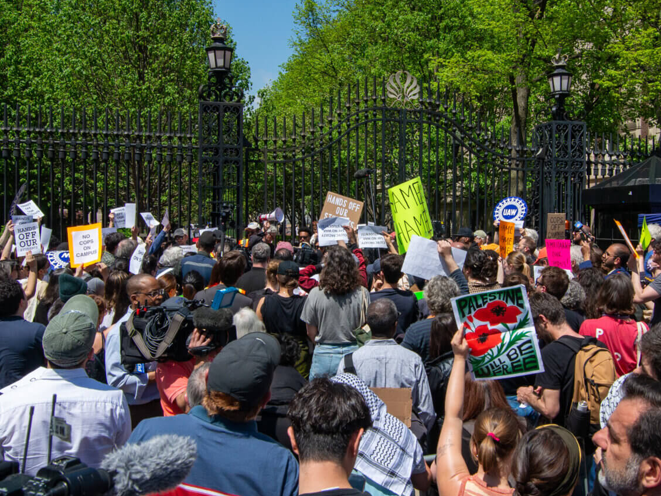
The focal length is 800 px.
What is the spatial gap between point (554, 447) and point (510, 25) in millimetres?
20514

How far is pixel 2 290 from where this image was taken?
223 inches

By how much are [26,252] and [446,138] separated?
26.5 ft

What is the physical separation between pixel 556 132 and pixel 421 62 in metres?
14.8

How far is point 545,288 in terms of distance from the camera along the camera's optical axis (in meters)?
6.78

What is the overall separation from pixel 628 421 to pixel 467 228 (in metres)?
8.82

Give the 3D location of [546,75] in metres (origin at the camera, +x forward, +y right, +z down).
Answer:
(21.97, 6.09, -4.86)

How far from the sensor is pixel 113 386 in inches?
217

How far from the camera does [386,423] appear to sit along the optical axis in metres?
3.71

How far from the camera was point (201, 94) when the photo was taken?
502 inches

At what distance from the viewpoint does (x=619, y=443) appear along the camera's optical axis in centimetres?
235

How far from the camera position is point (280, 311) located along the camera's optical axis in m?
6.70

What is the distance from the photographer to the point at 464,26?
2857 cm

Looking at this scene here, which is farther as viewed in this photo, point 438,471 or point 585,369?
point 585,369

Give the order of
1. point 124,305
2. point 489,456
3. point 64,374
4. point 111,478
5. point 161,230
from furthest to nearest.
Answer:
point 161,230 → point 124,305 → point 64,374 → point 489,456 → point 111,478

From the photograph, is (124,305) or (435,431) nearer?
(435,431)

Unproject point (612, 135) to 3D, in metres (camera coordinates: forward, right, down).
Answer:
(18.68, 6.76, -2.69)

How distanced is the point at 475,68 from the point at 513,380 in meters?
18.9

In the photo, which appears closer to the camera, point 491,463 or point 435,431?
point 491,463

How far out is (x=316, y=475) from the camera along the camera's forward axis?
8.85 ft

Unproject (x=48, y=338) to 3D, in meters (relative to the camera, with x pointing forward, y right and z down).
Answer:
(4.03, -1.39, 0.45)

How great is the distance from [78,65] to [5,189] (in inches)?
390

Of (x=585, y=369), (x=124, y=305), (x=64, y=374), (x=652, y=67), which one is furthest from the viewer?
(x=652, y=67)
